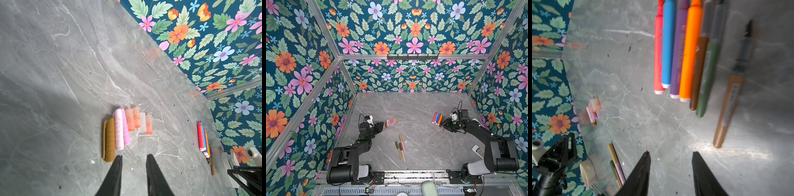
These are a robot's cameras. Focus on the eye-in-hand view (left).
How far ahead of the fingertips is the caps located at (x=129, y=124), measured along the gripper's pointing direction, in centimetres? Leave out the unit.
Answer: 9.3
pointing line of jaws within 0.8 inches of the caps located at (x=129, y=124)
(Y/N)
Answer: N
